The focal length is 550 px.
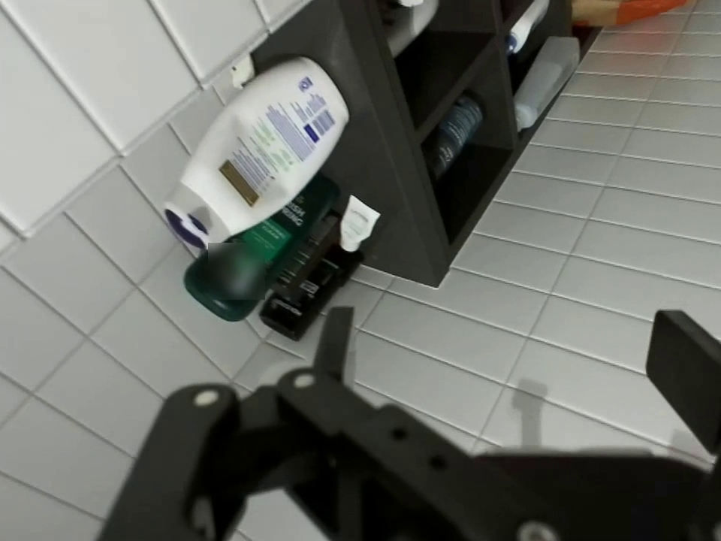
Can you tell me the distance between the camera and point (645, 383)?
0.617 meters

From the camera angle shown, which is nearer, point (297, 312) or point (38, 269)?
point (38, 269)

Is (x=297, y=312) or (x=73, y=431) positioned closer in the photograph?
(x=73, y=431)

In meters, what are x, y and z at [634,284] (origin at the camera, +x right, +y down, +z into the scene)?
(0.365, 0.019, 0.708)

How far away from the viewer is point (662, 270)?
2.319ft

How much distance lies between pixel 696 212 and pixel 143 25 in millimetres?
734

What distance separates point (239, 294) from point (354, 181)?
204 millimetres

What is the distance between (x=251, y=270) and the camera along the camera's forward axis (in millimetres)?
667

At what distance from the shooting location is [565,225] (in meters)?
0.813

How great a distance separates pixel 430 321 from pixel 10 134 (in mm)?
569

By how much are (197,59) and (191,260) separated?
372 mm

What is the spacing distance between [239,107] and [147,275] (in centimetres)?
24.8

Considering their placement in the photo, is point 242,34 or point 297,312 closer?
point 242,34

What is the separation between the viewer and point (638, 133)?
89.6 centimetres

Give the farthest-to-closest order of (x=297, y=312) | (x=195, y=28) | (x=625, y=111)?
(x=625, y=111), (x=297, y=312), (x=195, y=28)

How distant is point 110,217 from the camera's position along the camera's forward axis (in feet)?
2.035

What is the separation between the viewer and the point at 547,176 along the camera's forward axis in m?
0.896

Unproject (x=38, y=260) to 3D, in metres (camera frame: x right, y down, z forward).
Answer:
(-0.317, -0.010, 0.573)

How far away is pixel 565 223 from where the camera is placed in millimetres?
816

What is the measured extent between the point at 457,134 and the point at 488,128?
9.6cm

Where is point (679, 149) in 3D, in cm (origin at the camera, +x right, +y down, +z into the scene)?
(50.9, -19.3, 84.2)

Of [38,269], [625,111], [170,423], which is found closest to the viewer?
[170,423]

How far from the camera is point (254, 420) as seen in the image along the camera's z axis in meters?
0.112
